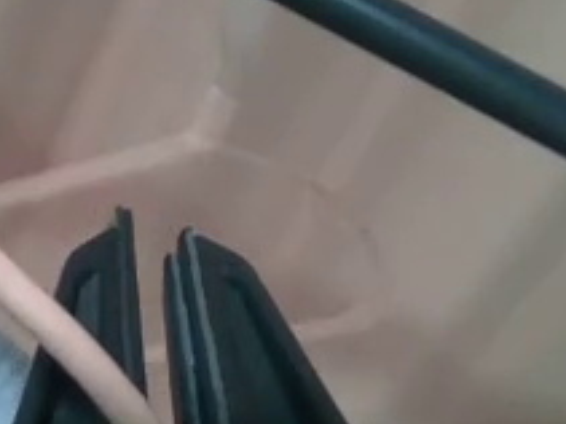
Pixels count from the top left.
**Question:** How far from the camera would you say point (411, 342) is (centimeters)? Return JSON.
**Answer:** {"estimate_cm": 64.3}

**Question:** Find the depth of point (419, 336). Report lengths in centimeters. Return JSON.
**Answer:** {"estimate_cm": 64.0}

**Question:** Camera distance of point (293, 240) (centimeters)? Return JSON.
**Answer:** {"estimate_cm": 61.2}

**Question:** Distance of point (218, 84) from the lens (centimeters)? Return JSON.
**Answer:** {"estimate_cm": 56.2}

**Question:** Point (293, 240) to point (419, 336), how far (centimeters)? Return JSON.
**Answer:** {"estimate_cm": 11.4}

